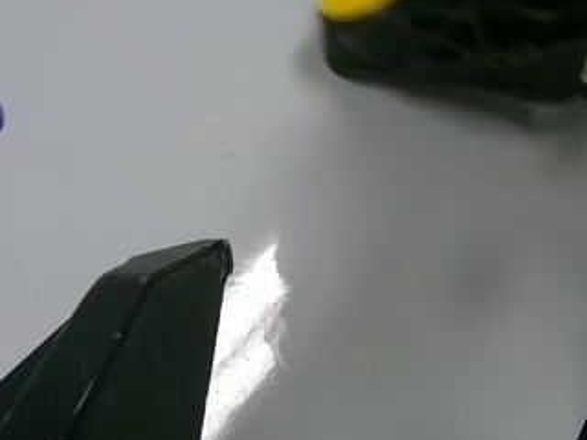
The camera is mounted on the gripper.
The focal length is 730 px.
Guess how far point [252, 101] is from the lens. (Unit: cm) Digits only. 17.5
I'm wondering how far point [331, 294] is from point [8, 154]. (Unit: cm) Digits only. 7.1
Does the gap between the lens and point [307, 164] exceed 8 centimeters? yes
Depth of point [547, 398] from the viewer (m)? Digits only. 0.150
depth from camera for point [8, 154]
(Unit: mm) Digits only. 154
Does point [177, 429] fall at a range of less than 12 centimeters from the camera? yes
